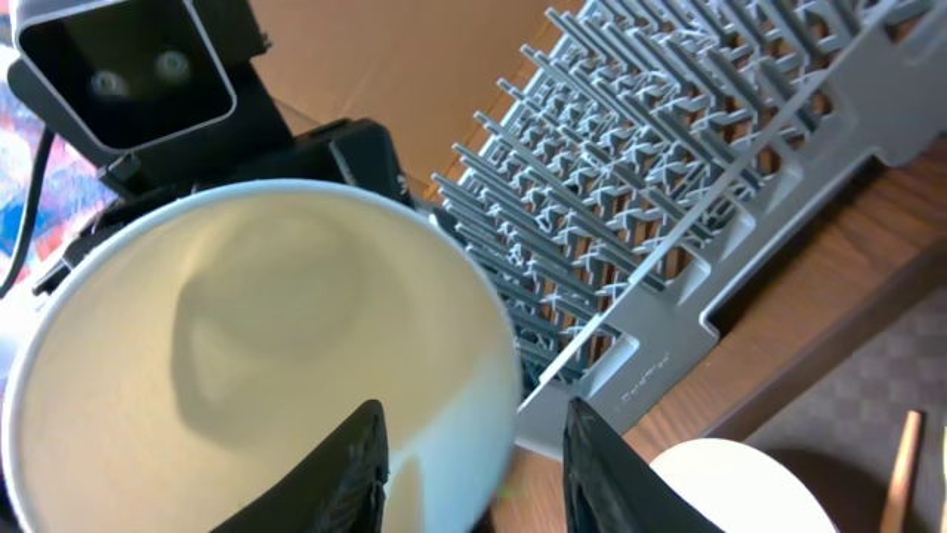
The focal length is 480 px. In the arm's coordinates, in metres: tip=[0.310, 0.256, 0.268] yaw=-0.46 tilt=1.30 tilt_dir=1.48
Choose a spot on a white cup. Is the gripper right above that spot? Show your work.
White cup: at (150, 372)
Where the gripper would land: below the image
Offset right in the image ~ -0.047 m
Offset up in the image ~ 0.017 m
Image right, in the arm's axes = (cos(yaw), sin(yaw)) = (cos(-0.46), sin(-0.46)) = (0.896, -0.444)
Image up, in the arm's axes = (-sin(yaw), cos(yaw)) = (0.444, 0.896)
Move = offset right * image right + offset up * image up = -0.047 * (0.896, -0.444) + 0.017 * (0.444, 0.896) = (-0.035, 0.036) m
New position = tip + move = (0.310, 0.256) + (-0.035, 0.036) = (0.275, 0.292) m
Length of the move = sqrt((-0.035)**2 + 0.036**2) = 0.050 m
Lined up (within 0.02 m)? 0.050 >= 0.02, so no
